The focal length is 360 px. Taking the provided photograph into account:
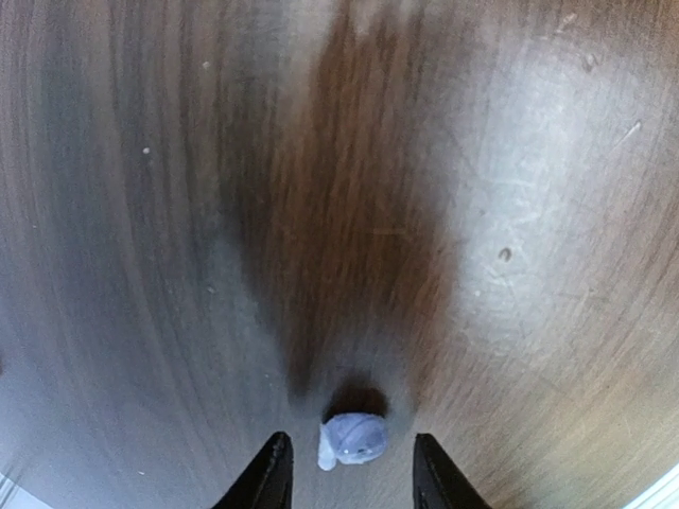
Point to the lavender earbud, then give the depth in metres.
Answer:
(352, 439), 0.086 metres

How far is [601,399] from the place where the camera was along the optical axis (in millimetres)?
90

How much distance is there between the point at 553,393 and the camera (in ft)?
0.294

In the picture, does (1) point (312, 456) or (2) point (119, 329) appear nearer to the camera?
(2) point (119, 329)

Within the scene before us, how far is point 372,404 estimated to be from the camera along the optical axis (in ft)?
0.314

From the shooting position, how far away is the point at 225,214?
0.233ft

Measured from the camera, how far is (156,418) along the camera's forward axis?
0.375ft

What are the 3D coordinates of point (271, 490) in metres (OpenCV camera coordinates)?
(-0.018, 0.051, 0.069)

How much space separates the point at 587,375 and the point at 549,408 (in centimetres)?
1.6

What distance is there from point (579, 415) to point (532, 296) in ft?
0.193

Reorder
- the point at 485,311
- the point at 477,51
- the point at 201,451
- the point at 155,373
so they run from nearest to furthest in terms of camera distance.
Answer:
the point at 477,51
the point at 485,311
the point at 155,373
the point at 201,451

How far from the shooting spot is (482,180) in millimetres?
63

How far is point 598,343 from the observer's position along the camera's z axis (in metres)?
0.079

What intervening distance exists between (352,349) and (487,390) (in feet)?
0.132

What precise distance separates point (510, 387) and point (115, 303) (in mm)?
115

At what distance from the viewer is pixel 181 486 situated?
0.147 metres

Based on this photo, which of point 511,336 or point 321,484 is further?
point 321,484

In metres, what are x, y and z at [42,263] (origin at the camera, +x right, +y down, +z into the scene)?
(-0.096, -0.001, 0.084)
